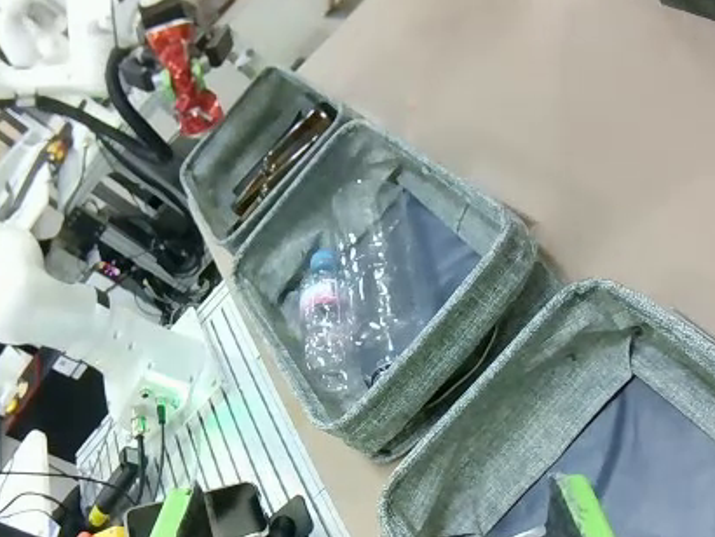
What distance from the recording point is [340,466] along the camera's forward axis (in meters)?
0.556

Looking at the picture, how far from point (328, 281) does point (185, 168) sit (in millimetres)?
393

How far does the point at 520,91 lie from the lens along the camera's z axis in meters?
0.667

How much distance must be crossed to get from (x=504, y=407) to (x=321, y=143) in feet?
1.247

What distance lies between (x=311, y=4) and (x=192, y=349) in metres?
3.060

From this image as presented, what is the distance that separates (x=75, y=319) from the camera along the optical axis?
92.7cm

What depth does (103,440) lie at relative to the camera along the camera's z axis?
3.662ft

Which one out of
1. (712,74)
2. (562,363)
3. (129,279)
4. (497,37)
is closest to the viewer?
(562,363)

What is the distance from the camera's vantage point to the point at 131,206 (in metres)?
2.516

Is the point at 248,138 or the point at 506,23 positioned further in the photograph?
the point at 248,138

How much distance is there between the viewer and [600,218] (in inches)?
20.23

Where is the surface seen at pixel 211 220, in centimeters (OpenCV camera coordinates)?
(-20.1, -6.8, 86.0)

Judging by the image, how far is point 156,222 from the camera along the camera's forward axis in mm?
2539

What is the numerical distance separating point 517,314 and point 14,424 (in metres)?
2.232

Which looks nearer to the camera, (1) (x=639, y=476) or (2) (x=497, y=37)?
(1) (x=639, y=476)

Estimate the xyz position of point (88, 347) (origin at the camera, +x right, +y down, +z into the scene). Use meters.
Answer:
(-0.435, 0.121, 0.950)

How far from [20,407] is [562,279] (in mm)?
2231

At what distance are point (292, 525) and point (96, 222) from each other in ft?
6.843

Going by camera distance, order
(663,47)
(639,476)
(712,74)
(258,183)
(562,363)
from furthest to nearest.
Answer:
(258,183), (663,47), (712,74), (562,363), (639,476)

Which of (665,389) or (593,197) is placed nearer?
(665,389)

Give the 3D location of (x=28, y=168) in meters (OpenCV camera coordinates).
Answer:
(-1.597, -0.519, 2.780)

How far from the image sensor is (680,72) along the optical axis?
53.5 centimetres

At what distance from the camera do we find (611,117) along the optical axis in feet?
1.849
